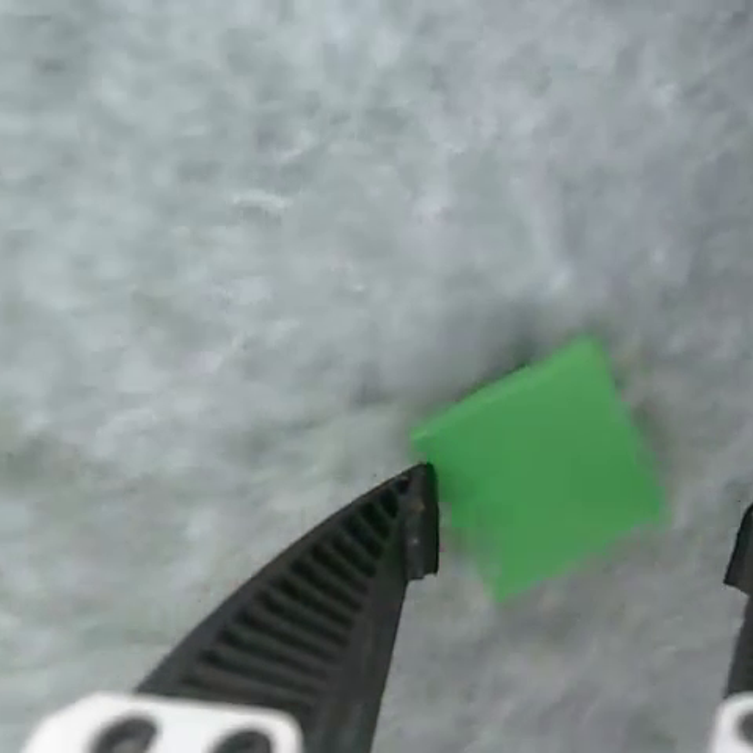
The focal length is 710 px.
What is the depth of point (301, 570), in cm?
10.1
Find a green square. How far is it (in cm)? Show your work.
Position in the image: (545, 469)
Endpoints: (448, 518), (631, 425)
Span in the image = √((631 − 448)² + (518 − 425)²) = 205 px
Physical span ≈ 3.8 cm
Depth = focal length × physical span ÷ span in the image = 710 × 3.8 ÷ 205 = 13.2 cm
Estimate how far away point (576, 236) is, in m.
0.131
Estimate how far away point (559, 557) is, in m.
0.134
